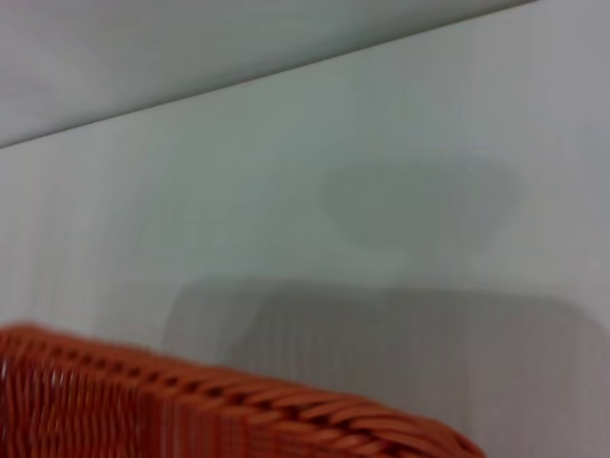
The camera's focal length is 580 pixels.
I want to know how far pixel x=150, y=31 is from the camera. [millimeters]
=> 408 mm
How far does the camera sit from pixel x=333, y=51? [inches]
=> 15.8 in
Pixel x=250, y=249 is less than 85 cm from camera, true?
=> Yep
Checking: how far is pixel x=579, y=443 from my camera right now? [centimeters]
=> 25.7 cm
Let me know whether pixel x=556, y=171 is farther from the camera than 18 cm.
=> Yep
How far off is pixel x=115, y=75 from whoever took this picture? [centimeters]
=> 47.2 cm
